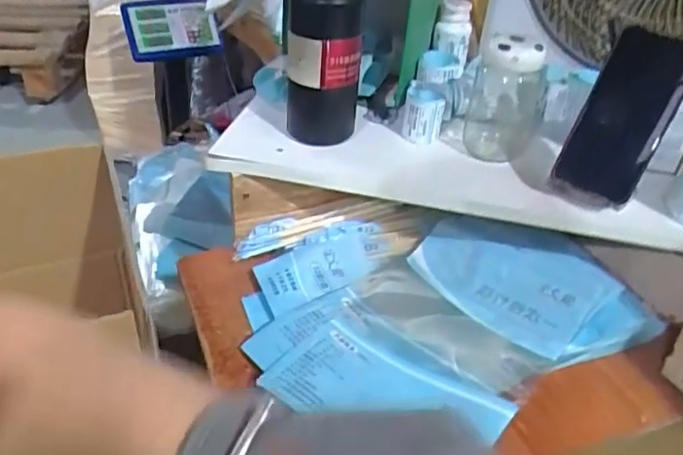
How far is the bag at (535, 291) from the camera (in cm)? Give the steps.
Edge pixels: (437, 223), (627, 348)
Physical span ≈ 25.0 cm
Span in pixels = sqrt((627 - 437)^2 + (348 - 223)^2) = 227 px
Focal length ≈ 600 px
Depth = focal length * physical span / span in pixels = 600 * 25.0 / 227 = 66.1 cm
